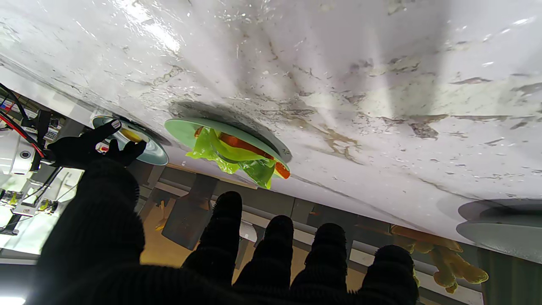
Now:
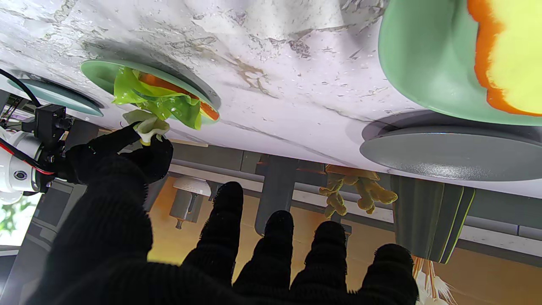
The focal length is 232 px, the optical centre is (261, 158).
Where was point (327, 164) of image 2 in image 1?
[394, 224]
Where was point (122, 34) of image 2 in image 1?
[213, 99]
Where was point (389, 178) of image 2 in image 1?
[475, 251]
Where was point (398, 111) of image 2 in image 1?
[525, 196]
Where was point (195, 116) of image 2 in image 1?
[269, 176]
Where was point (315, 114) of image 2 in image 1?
[403, 183]
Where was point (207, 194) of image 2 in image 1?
[253, 239]
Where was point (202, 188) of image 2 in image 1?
[247, 232]
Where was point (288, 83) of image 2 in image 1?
[383, 155]
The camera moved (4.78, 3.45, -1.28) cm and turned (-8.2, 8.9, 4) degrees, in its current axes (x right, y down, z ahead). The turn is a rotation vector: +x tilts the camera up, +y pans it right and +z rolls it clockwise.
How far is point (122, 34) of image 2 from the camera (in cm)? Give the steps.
In image 1: (213, 99)
Lens distortion: small
Corrected for the turn = (213, 99) rotated by (8.2, -8.9, -4) degrees = (165, 63)
Disparity in x = 165 - 122 = 43 px
Pixels from centre = 165 - 261 = -96 px
Depth = (focal length × move right - pixels from centre × move ahead) / disparity = (232 × 4.78 - (-96) × (-1.28)) / 43 = (1108.96 - 122.88) / 43 = 986.08 / 43 = 22.9 cm
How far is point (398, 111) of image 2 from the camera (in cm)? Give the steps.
In image 1: (525, 196)
Lens distortion: too large to triangulate
Estimated depth ≈ 22.4 cm
